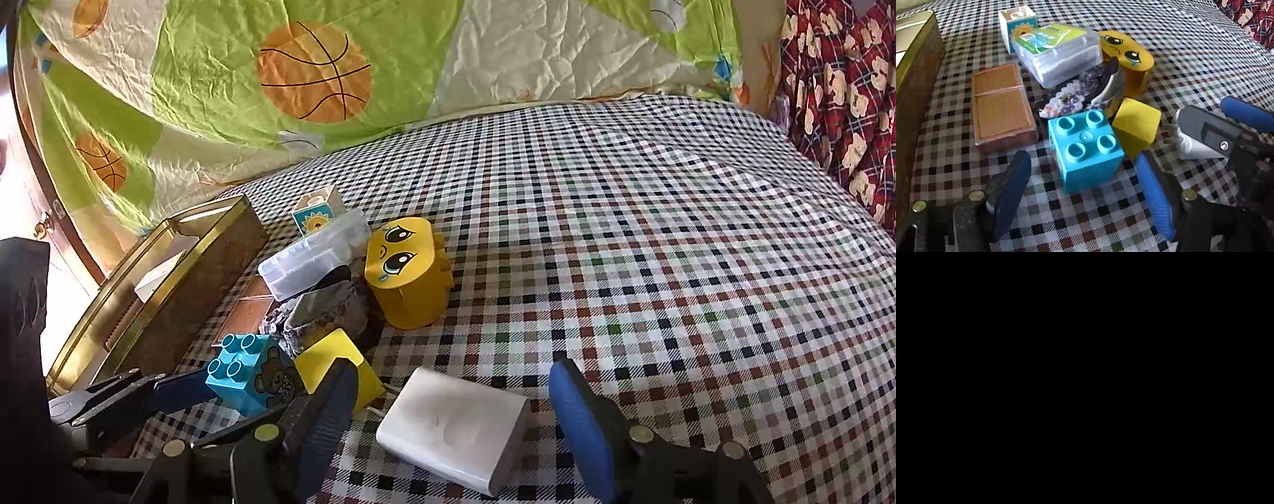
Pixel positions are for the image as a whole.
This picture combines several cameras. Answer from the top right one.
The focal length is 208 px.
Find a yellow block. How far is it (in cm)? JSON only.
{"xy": [1135, 126], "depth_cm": 12.8}
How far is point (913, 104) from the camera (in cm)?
12.4
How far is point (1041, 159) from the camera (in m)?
0.132
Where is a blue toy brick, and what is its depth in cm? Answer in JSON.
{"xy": [1086, 147], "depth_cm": 9.9}
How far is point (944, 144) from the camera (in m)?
0.127
